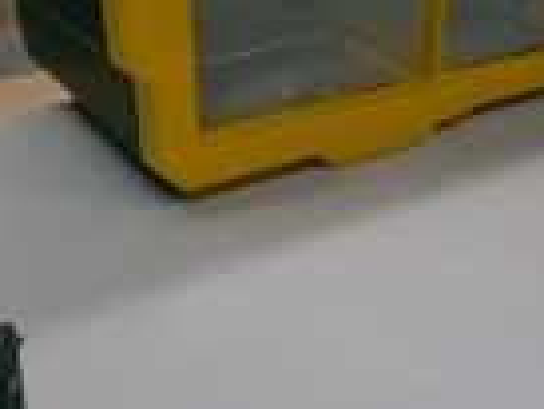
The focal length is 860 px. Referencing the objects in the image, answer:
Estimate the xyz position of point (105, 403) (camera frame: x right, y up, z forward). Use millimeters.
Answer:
(-46, -56, 240)

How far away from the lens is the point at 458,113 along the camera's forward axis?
391 mm

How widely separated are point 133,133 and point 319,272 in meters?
0.092

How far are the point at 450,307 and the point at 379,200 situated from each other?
7.5 cm

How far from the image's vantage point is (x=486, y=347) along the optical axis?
259mm

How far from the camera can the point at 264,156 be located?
13.38 inches

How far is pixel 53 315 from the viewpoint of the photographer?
0.906ft

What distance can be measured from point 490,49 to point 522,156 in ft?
0.192

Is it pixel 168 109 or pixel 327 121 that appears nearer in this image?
pixel 168 109

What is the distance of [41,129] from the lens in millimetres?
397

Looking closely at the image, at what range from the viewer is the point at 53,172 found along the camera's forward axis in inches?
14.26

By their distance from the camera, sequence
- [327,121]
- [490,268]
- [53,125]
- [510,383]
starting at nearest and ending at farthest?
[510,383]
[490,268]
[327,121]
[53,125]

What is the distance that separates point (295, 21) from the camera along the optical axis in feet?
1.113

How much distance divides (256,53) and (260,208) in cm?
5.9

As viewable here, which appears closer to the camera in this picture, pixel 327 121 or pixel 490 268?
pixel 490 268

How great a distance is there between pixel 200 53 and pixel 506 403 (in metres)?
0.167

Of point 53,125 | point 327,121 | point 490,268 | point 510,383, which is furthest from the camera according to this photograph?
point 53,125

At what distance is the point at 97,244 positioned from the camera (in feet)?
1.026

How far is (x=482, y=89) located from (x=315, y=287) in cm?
15.8

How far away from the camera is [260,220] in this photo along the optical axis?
32.7 cm

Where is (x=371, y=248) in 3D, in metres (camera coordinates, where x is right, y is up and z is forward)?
(0.036, -0.016, 0.310)

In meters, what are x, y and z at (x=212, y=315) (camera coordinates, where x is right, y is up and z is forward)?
(-0.019, -0.036, 0.275)
